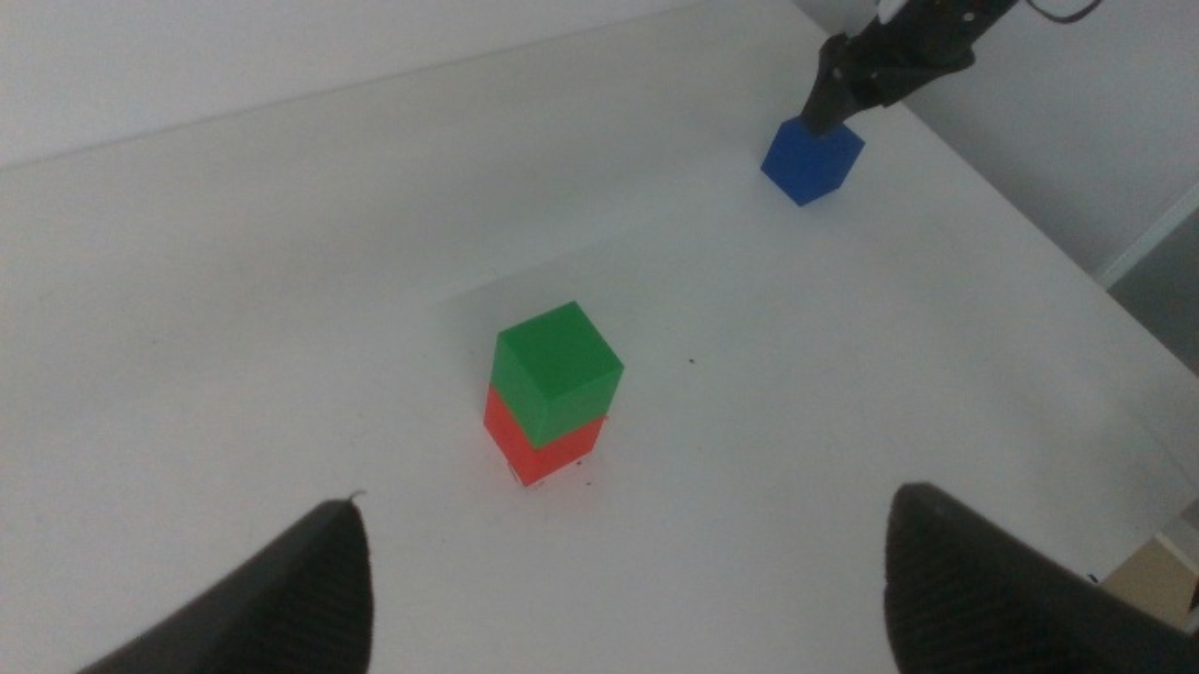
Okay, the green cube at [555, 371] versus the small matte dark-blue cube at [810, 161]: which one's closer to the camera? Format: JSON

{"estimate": "green cube"}

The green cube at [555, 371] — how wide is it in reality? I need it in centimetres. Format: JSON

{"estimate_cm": 6.7}

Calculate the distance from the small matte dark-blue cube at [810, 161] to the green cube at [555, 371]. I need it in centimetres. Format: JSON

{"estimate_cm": 34.3}

